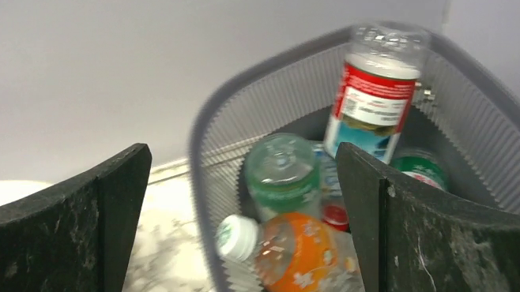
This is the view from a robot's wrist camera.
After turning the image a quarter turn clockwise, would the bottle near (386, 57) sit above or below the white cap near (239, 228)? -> below
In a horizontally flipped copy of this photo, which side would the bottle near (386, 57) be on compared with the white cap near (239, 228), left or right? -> left
